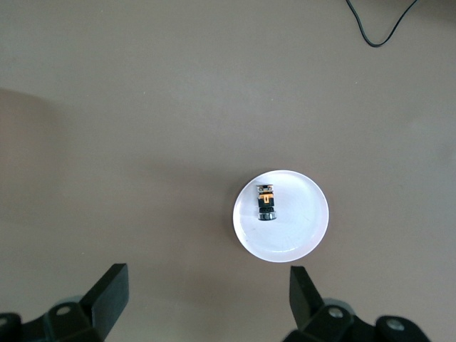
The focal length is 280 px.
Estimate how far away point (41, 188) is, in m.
0.55
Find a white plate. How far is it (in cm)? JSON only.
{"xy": [286, 239], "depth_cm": 55.4}
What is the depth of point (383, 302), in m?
0.58
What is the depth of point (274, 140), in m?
0.53
